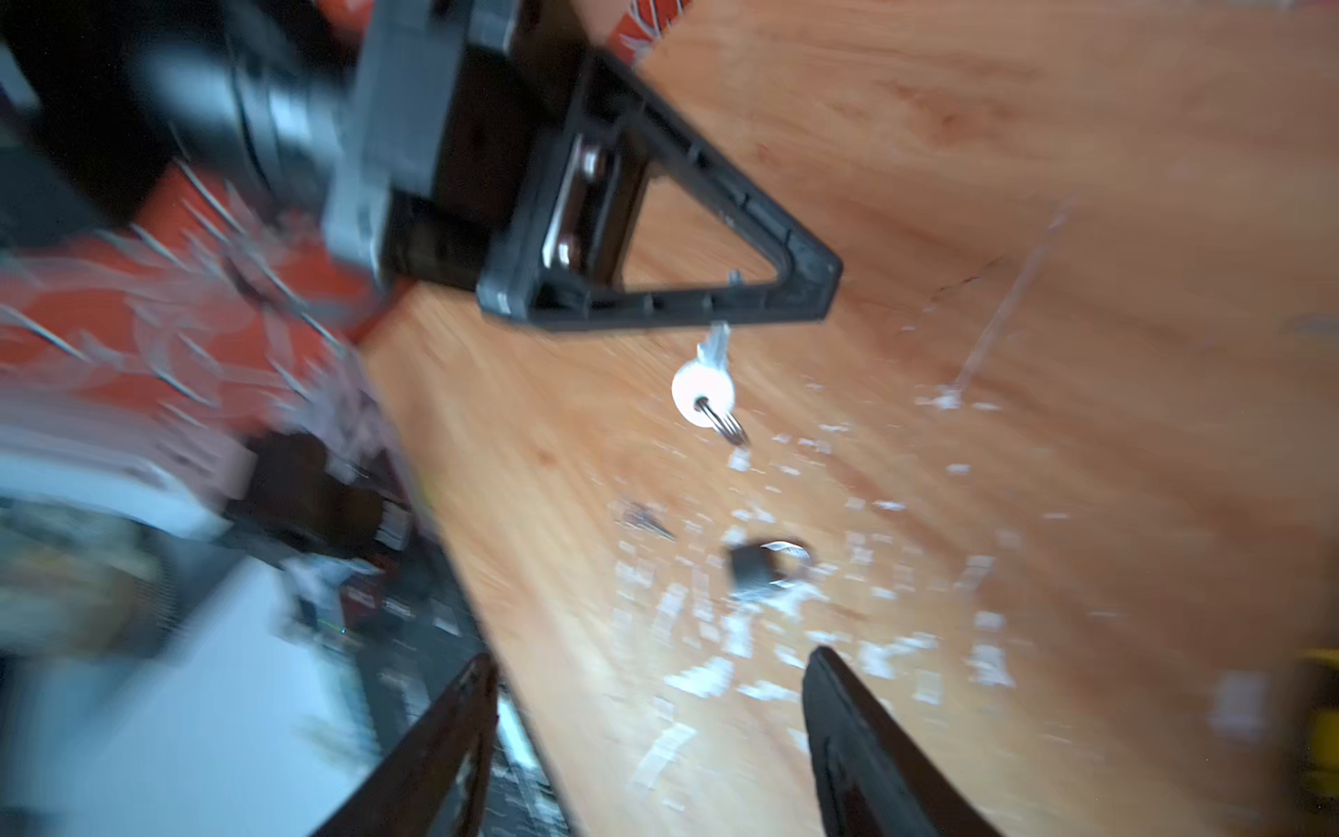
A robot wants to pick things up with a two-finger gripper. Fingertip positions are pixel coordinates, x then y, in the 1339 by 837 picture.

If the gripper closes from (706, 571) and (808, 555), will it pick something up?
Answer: Yes

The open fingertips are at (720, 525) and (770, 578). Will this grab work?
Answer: No

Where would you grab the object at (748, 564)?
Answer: [[719, 579], [795, 564]]

